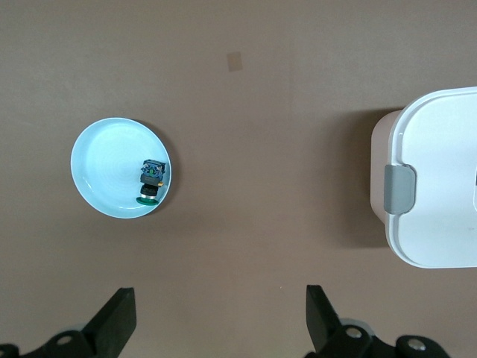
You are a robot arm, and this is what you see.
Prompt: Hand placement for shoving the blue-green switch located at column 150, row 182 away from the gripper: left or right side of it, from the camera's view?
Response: right

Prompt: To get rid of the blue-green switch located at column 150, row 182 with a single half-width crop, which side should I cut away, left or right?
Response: left

